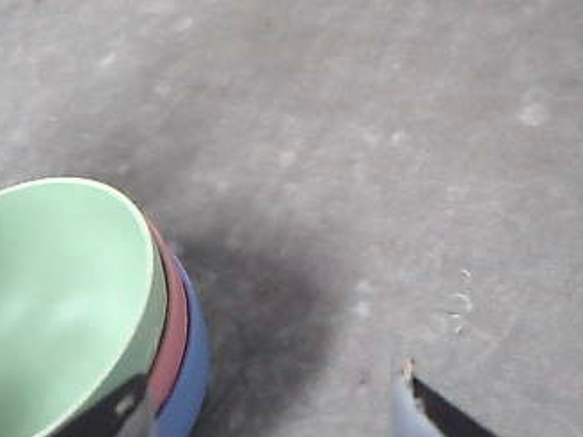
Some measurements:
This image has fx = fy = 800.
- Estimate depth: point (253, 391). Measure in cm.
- It's about 40.9 cm away.
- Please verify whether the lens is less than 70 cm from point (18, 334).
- Yes.
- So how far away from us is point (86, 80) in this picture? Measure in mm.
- The camera is 602 mm from point (86, 80).
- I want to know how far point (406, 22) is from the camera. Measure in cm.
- The depth is 54.0 cm.
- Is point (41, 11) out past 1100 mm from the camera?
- No.
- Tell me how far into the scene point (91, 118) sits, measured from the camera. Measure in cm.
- Its depth is about 57.5 cm.
